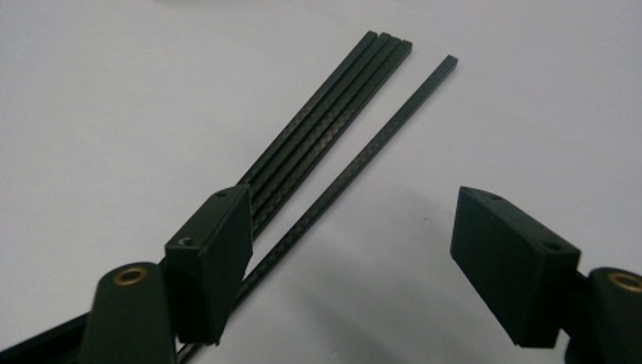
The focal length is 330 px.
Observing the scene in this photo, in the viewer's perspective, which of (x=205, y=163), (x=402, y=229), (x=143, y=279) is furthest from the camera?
(x=205, y=163)

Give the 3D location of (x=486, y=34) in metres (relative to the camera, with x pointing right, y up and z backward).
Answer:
(0.093, 0.083, -0.183)

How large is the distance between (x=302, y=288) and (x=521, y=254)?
0.266ft

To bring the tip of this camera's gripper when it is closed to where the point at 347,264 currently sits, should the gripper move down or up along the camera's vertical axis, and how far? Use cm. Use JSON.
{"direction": "down", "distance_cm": 2.4}

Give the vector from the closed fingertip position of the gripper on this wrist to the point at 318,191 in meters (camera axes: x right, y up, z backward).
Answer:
(-0.009, 0.004, -0.033)

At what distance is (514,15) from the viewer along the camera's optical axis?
0.188 metres

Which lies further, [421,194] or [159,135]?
[159,135]

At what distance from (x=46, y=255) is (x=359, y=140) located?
147 mm

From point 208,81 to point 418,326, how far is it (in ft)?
0.522

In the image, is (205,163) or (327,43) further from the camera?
(327,43)

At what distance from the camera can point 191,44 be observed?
19.7 cm

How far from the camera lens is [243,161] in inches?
6.11

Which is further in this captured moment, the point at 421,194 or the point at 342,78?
the point at 342,78

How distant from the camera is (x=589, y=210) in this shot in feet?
0.437

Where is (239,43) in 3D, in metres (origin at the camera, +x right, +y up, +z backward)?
(-0.047, 0.083, -0.194)

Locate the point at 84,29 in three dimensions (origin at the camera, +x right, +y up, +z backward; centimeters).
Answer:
(-15.3, 10.0, -21.2)

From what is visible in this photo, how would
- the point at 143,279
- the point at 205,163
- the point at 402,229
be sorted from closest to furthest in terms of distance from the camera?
the point at 143,279, the point at 402,229, the point at 205,163

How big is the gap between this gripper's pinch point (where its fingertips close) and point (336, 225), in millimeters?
28

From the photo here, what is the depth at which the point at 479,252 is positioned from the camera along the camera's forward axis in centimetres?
8.6

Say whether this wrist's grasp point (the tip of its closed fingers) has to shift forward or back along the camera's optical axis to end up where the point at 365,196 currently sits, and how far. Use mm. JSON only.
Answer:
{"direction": "forward", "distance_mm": 31}

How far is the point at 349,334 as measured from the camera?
4.73 inches

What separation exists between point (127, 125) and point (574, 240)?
212 millimetres

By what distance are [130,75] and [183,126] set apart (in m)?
0.056

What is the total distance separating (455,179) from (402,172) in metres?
0.023

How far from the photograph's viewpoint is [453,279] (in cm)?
12.6

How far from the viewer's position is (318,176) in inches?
5.87

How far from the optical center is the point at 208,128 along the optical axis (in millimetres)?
166
